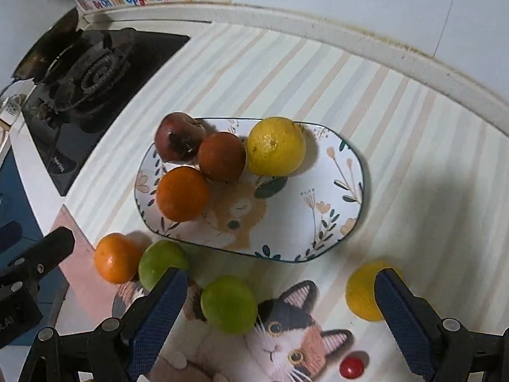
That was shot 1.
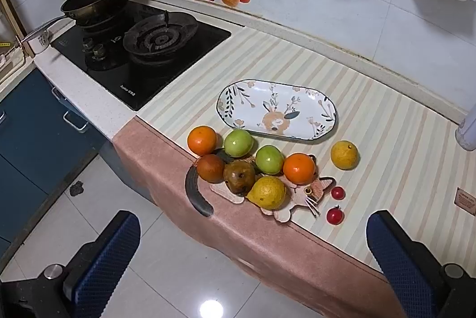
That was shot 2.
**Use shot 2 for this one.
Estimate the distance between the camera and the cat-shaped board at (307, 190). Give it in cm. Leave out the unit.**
54.0

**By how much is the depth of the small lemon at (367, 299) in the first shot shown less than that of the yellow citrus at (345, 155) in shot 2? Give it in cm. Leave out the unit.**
32.8

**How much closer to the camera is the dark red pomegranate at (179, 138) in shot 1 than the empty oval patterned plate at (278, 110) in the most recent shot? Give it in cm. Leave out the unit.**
38.8

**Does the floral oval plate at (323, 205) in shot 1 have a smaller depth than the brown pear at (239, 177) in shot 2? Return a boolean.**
True

